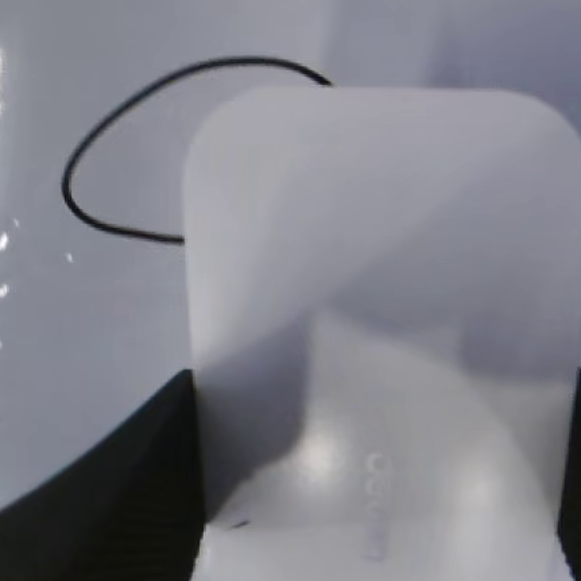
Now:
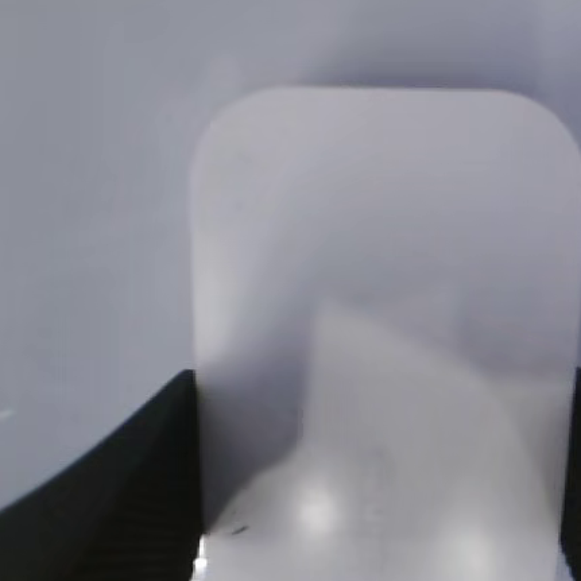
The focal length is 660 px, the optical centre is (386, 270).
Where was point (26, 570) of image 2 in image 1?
on the gripper
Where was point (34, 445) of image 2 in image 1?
[140, 294]
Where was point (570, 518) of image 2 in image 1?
on the gripper
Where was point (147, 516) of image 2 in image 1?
on the gripper
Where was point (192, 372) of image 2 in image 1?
on the gripper
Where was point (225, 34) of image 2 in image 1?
out of view
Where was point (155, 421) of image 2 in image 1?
on the gripper
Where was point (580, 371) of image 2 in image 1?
on the gripper
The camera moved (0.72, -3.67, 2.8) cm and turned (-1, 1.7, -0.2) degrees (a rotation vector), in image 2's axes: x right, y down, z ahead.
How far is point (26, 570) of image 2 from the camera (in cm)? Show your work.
Same point in image 1: it moves with the camera, so can't triangulate
Depth ≈ 6.4 cm
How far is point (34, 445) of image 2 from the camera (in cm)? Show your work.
Same point in image 1: (140, 294)
Lens distortion: small
With the camera's turn undone = (140, 294) rotated by (1, -1.7, 0.2) degrees = (118, 282)
Shift in y = 282 − 445 = -163 px
Pixels from centre = 282 − 270 = 12 px
Depth = (focal length × move down − pixels from centre × move ahead) / shift = (660 × (-3.67) − 12 × 2.8) / (-163) = (-2422.2 − 33.6) / (-163) = -2455.8 / (-163) = 15.1 cm
